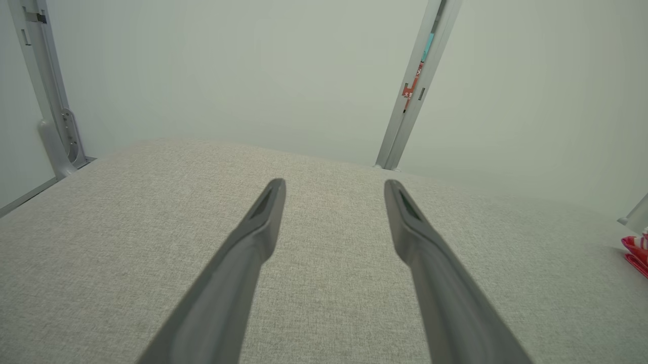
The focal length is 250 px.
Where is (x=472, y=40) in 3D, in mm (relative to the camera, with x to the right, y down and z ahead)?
(388, -346, 632)

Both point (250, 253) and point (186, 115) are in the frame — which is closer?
point (250, 253)

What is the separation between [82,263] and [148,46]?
668 mm

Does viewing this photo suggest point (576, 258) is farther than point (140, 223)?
Yes

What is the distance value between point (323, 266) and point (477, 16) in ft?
2.362

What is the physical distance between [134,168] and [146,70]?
19.69 inches

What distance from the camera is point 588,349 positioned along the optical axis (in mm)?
219

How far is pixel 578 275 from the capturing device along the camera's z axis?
308mm

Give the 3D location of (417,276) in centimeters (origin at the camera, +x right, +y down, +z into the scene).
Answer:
(2.9, 3.1, 7.4)

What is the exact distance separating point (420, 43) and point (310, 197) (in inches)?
21.61

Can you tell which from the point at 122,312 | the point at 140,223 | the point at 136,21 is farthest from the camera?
the point at 136,21

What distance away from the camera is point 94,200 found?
27.4 centimetres

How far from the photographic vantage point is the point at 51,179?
0.672 m

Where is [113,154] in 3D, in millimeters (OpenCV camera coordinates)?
(-327, -29, 375)

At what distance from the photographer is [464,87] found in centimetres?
69.0

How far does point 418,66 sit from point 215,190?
0.614m

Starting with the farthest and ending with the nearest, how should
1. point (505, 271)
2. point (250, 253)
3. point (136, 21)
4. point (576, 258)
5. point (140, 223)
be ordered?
point (136, 21), point (576, 258), point (505, 271), point (140, 223), point (250, 253)

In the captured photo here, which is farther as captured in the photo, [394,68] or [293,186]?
[394,68]

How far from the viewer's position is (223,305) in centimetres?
5.9

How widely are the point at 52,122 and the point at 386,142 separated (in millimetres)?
955

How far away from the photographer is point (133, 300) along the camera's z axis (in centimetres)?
18.8

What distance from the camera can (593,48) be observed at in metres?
0.628

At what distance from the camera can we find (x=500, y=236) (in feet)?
1.142
